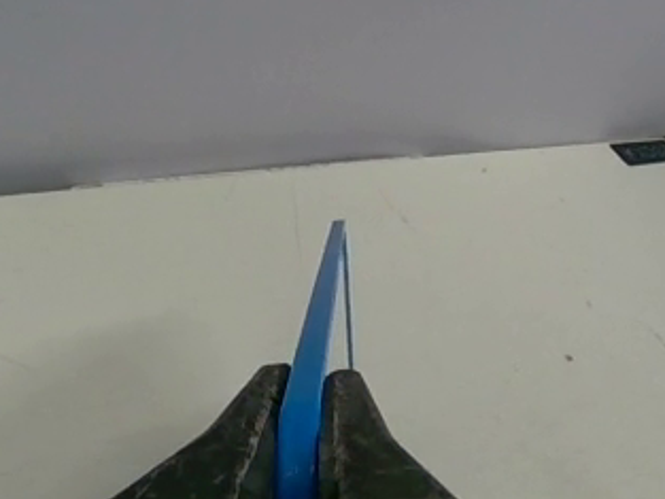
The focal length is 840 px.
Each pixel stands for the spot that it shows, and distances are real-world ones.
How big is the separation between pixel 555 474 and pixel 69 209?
0.36m

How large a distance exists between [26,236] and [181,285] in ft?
0.32

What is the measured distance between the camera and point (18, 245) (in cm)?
49.6

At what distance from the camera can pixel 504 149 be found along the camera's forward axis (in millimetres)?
804

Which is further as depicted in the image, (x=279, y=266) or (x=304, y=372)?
(x=279, y=266)

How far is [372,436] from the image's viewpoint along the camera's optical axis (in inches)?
4.24

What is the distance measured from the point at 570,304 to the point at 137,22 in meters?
0.39

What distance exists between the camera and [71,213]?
20.86 inches

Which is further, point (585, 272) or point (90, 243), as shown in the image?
point (585, 272)

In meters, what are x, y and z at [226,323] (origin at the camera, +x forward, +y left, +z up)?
(0.516, 0.066, -0.046)

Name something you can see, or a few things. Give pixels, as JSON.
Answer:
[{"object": "thin blue strip", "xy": [324, 287]}]

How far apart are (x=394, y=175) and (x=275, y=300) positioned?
19.8 cm

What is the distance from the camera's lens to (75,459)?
1.365ft

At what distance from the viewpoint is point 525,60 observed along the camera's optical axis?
2.328ft

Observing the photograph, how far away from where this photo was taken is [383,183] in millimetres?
682

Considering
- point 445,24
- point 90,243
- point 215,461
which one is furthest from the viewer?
point 445,24

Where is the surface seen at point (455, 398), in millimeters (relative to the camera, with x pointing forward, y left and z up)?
(545, -81, -98)

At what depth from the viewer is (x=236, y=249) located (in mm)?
565
